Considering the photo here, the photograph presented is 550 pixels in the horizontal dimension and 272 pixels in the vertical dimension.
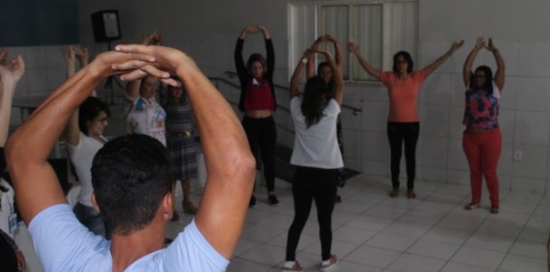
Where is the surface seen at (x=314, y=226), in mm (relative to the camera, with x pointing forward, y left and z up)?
(5468, -357, -829)

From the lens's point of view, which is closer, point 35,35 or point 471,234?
point 471,234

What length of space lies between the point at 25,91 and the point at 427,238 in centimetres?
632

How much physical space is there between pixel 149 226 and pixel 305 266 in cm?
335

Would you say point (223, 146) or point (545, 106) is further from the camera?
point (545, 106)

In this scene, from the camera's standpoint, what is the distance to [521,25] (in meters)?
6.16

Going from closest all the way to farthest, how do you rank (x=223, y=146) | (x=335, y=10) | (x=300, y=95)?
(x=223, y=146) → (x=300, y=95) → (x=335, y=10)

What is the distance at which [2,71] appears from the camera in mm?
1965

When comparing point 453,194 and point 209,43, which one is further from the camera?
point 209,43

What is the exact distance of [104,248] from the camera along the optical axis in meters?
1.41

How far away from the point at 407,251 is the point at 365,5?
3.37m

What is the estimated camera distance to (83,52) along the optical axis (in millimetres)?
3601

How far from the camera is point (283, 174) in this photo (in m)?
7.05

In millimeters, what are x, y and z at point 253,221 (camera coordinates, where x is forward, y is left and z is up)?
(5714, 206, -811)

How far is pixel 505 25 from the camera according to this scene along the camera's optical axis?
624 centimetres

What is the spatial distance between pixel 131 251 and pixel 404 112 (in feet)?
17.3

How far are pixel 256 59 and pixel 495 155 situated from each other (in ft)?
8.22

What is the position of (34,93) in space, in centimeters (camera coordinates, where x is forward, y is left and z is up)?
(887, 351, 62)

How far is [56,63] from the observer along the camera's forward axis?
30.2ft

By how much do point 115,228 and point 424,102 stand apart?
19.5ft

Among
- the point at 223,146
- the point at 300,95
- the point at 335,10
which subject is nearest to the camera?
the point at 223,146

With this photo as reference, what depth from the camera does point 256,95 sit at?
6060mm

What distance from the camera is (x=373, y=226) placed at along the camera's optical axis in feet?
18.0
